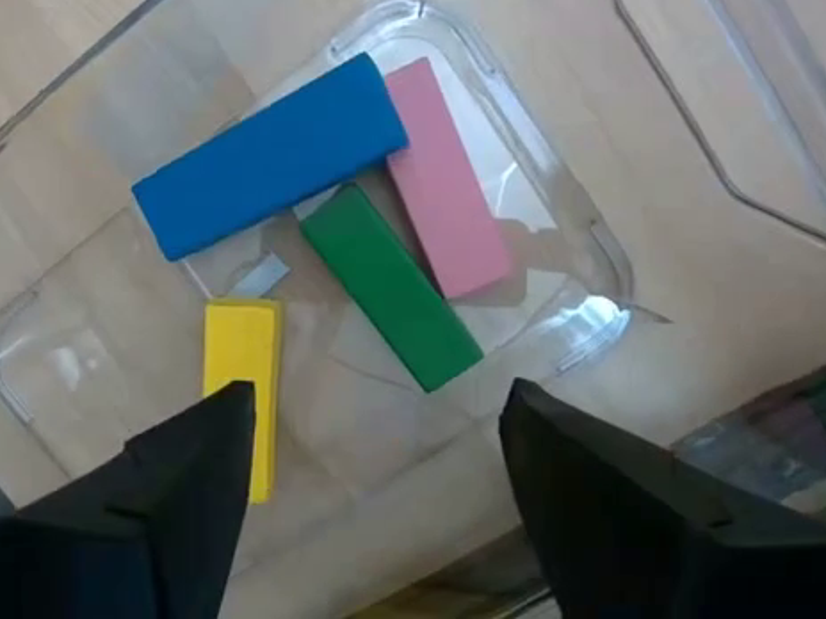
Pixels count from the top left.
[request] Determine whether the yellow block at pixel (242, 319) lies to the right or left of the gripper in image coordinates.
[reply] left
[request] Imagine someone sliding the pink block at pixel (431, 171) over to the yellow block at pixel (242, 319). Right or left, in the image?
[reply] left
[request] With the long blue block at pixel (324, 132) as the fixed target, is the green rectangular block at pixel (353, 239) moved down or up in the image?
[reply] up
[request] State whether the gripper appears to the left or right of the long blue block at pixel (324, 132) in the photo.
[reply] right
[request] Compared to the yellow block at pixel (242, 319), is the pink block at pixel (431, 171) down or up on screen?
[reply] up
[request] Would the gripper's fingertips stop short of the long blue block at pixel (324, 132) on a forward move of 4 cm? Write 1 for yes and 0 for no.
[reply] 1
